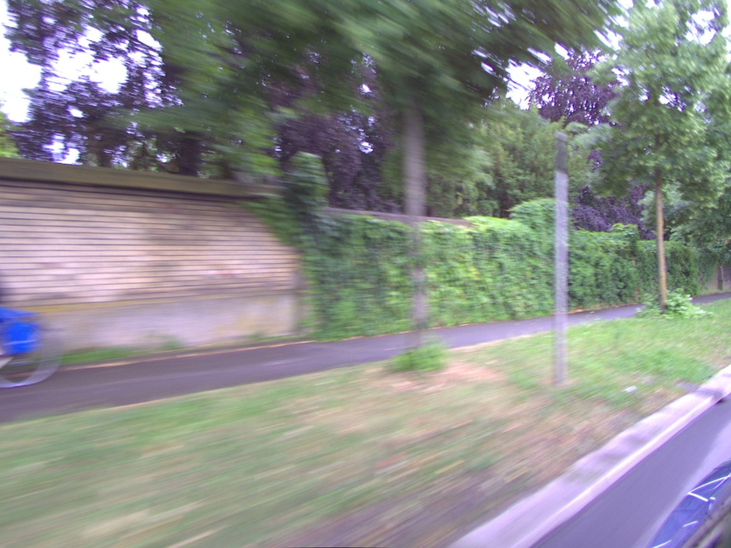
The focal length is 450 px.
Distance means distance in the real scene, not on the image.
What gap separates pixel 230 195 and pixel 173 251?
1.29 metres

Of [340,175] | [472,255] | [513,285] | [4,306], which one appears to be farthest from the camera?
[340,175]

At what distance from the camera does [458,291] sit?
38.2ft

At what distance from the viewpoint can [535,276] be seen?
1436 cm

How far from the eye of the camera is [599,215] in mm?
41283

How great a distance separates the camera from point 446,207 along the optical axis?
18.1 m

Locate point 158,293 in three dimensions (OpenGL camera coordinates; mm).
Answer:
(-3158, -285, -6749)

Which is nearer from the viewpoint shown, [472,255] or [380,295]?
[380,295]

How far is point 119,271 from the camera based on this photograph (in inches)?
249

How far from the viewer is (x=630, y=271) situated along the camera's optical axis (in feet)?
63.0

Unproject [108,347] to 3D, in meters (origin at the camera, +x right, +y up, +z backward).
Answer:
(-3.56, -0.98, -6.07)

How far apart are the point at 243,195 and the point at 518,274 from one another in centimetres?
893

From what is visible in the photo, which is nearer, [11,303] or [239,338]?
[11,303]

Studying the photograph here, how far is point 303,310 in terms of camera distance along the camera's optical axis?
834 cm

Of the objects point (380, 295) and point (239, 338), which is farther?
point (380, 295)

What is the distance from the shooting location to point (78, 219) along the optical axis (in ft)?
19.6

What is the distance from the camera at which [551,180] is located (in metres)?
23.6

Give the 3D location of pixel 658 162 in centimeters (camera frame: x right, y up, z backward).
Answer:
(798, 292, -1287)

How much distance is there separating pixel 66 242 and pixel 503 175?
72.1 feet

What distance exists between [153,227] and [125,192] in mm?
612

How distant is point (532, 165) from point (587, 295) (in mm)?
9279

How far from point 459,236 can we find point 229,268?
6188 mm

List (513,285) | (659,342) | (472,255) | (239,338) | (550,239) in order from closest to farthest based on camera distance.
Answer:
1. (239,338)
2. (659,342)
3. (472,255)
4. (513,285)
5. (550,239)
